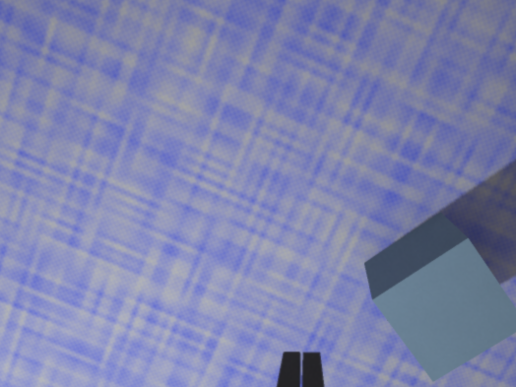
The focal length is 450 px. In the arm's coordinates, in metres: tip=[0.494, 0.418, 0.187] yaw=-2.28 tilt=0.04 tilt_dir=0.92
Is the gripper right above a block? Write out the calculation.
Block: pixel (440, 296)
Spot straight below the gripper: (314, 252)
Error right in the picture ≈ 0.055 m
Error up in the picture ≈ -0.003 m
Picture right, in the arm's axes = (cos(yaw), sin(yaw)) = (cos(-2.28), sin(-2.28)) = (-0.651, -0.759)
Picture up, in the arm's axes = (-sin(yaw), cos(yaw)) = (0.759, -0.651)
Move = error right × picture right + error up × picture up = 0.055 × (-0.651, -0.759) + (-0.003) × (0.759, -0.651) = (-0.038, -0.040) m
Target = tip + move = (0.494, 0.418) + (-0.038, -0.040) = (0.456, 0.378) m
Distance to move = √((-0.038)² + (-0.040)²) = 0.055 m
Lined up (within 0.02 m)? 0.055 ≥ 0.02, so no
